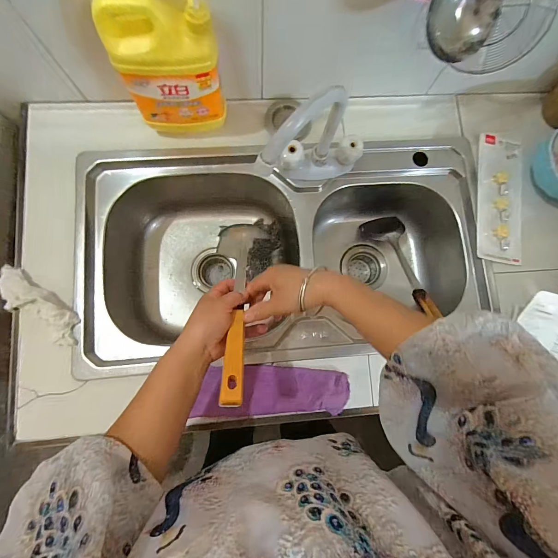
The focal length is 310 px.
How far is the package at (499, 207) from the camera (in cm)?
59.8
